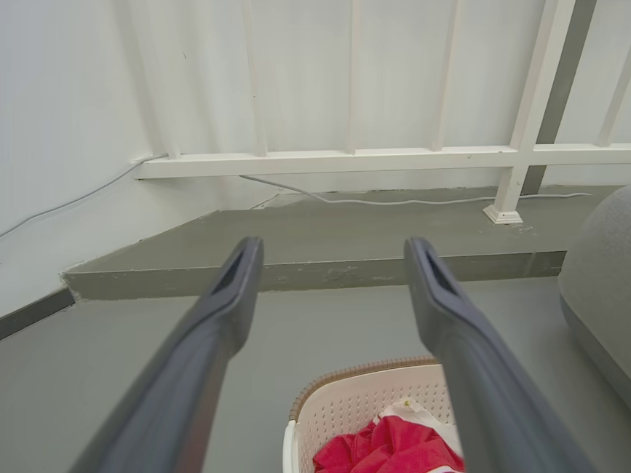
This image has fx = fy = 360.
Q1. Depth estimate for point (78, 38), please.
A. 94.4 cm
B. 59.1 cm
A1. B. 59.1 cm

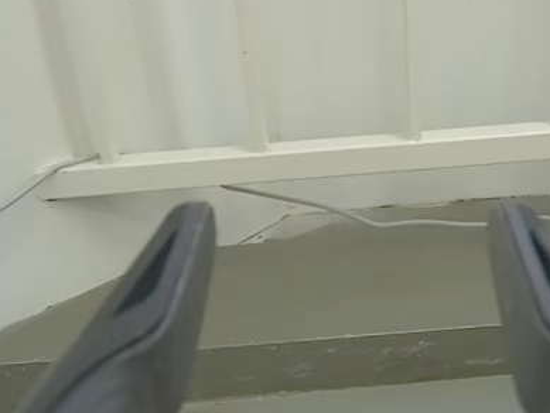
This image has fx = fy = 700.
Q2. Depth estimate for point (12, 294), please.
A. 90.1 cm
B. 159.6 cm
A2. A. 90.1 cm

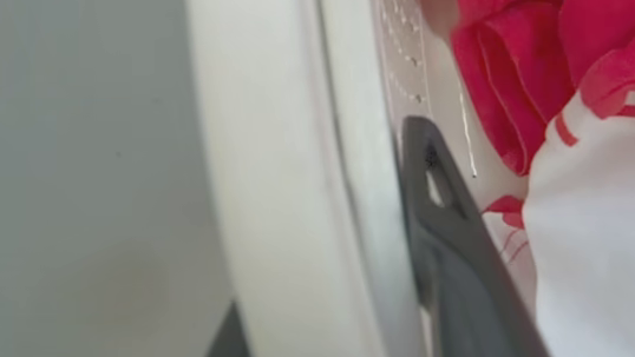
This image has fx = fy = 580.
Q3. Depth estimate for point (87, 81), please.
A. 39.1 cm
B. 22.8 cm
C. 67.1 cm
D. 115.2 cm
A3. A. 39.1 cm

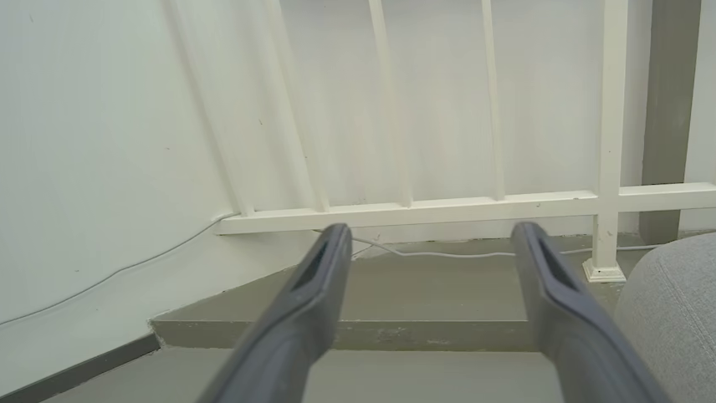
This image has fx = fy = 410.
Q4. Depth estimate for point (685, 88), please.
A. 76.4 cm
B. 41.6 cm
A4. A. 76.4 cm

